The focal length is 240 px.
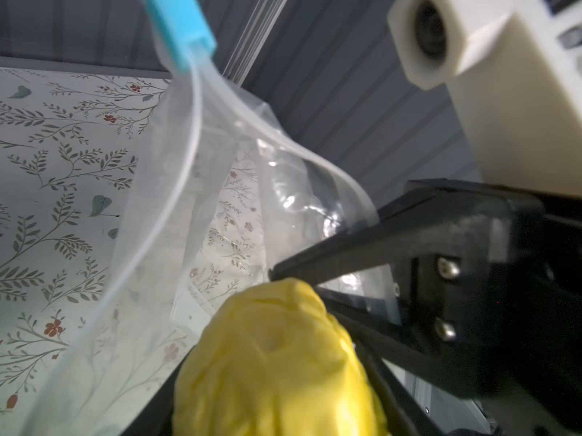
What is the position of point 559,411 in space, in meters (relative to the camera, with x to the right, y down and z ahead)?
(0.070, 0.047, 0.067)

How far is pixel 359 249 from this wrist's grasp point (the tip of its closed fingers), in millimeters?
50

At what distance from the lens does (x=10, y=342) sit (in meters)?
0.191

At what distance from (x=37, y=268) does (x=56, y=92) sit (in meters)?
0.238

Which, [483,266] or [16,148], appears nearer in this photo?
[483,266]

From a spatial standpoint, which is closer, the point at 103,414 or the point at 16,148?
the point at 103,414

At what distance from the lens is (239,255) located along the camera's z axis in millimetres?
380

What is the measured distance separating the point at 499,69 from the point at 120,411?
0.331m

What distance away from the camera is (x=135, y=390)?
0.227 meters

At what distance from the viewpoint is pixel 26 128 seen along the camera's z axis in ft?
0.895

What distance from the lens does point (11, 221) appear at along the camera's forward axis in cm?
22.6

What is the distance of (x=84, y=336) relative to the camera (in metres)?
0.212

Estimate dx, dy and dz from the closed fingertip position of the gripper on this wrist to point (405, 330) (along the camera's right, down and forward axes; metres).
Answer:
(0.052, -0.008, 0.008)

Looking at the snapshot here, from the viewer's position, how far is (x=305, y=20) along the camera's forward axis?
52.8 centimetres

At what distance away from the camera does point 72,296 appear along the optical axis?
22.9 centimetres

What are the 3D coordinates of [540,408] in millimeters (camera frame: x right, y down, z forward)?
(67, 48, 70)

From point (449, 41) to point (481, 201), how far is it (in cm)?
4.7

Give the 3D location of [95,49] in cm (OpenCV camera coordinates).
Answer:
(-32.1, -25.8, 38.4)

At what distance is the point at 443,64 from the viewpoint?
0.284 ft

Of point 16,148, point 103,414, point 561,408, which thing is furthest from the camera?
point 16,148

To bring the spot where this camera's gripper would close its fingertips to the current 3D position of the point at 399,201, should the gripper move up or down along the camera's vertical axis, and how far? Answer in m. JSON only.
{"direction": "up", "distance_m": 0.058}

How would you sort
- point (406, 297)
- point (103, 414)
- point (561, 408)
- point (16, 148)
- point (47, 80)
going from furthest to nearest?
point (47, 80)
point (16, 148)
point (103, 414)
point (406, 297)
point (561, 408)

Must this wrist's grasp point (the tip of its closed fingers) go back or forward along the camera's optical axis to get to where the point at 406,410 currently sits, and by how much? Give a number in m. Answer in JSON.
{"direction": "back", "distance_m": 0.033}

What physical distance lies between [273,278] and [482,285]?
7.2 centimetres

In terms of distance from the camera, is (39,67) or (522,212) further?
(39,67)

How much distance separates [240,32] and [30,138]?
47.1cm

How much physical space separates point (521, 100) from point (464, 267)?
52mm
